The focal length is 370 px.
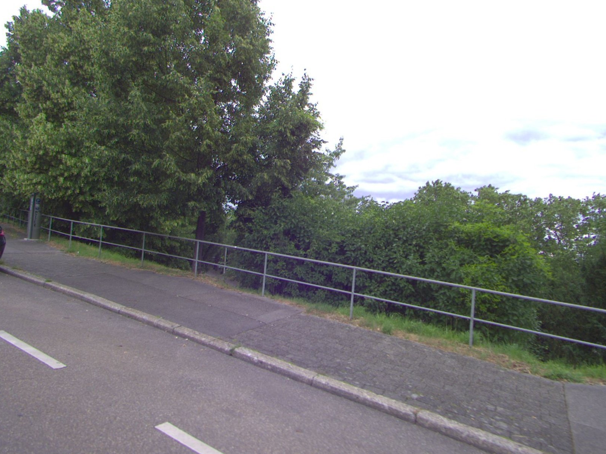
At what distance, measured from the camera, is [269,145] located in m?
9.94

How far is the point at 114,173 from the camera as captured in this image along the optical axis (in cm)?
838

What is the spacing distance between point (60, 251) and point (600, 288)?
1896cm

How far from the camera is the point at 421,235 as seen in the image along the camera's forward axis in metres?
8.58

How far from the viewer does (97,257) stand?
1098 cm

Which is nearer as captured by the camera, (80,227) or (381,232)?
(381,232)

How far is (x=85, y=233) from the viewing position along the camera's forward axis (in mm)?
13959

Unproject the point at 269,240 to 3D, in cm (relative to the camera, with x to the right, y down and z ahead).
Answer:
(-80, 30, 883)

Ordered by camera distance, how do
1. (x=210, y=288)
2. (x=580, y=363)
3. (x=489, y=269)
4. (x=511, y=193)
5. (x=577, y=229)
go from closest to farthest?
(x=489, y=269) < (x=210, y=288) < (x=580, y=363) < (x=577, y=229) < (x=511, y=193)

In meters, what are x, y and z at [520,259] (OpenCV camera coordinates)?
(4.22, 0.61, 7.20)

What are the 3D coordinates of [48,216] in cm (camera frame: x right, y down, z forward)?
(-1006, -40, 1490)

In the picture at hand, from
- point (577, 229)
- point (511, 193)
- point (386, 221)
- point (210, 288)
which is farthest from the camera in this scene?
point (511, 193)

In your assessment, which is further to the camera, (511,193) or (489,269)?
(511,193)

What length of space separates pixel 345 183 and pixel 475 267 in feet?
40.3

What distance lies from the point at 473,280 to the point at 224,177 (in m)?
6.30

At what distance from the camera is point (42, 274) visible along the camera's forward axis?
808cm

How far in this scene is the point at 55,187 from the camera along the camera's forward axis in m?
13.0

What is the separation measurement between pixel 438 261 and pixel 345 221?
2384 millimetres

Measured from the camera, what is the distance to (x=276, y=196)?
950cm

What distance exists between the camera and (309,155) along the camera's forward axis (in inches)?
375

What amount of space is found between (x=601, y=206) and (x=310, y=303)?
142ft

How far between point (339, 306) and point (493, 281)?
3509 mm

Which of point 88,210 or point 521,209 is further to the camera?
point 521,209
